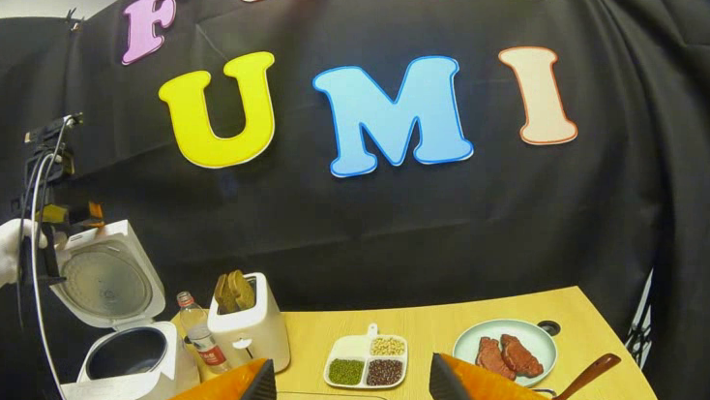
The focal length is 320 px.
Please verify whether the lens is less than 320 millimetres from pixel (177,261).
No
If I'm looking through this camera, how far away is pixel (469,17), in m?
Around 0.640 metres
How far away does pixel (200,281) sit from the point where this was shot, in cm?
Around 78.9 centimetres
